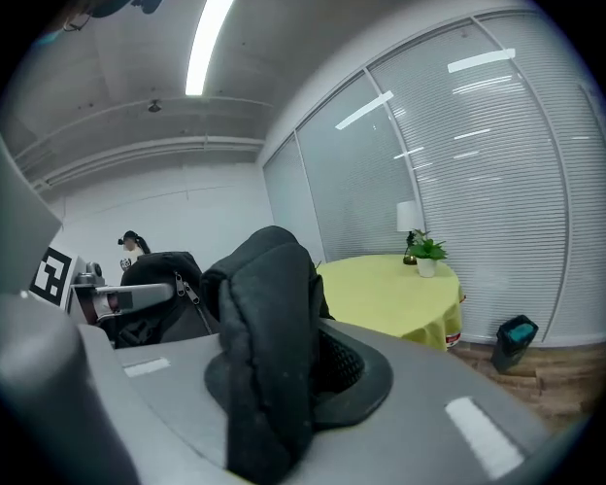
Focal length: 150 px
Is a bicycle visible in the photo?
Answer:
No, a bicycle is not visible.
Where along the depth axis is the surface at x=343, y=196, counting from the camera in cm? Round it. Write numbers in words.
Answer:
One hundred thirty-nine centimetres
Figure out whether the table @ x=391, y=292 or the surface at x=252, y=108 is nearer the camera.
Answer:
The table @ x=391, y=292
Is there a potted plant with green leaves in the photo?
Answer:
Yes, a potted plant with green leaves is present.
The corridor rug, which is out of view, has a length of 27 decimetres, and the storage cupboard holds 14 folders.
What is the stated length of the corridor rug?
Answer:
27 decimetres
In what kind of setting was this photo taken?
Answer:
An indoor room, possibly an office
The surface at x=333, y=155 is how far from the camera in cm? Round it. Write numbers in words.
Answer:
One hundred thirty-six centimetres
